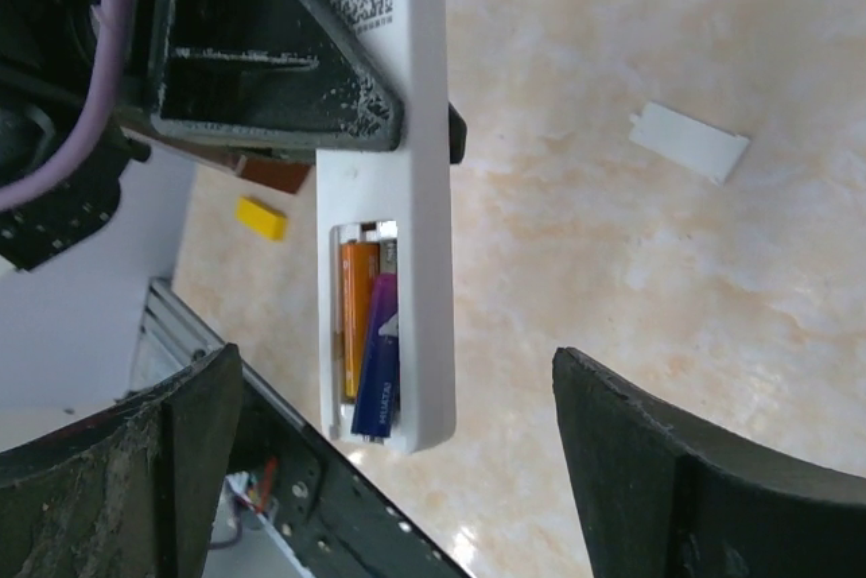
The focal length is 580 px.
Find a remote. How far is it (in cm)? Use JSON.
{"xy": [420, 154], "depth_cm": 15.2}
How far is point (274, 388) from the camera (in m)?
0.590
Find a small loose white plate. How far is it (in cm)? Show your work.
Location: (686, 140)
Endpoints: (638, 113), (737, 163)
Apparent span = √((737 - 638)² + (163 - 113)²) = 111 px
Physical span ≈ 6.2 cm
Depth = focal length × physical span / apparent span = 580 × 6.2 / 111 = 32.4 cm
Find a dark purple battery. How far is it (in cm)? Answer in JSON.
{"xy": [380, 361], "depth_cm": 15.1}
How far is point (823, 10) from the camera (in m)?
0.282
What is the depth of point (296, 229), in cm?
56.4
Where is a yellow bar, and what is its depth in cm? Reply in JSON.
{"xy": [261, 220], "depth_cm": 58.3}
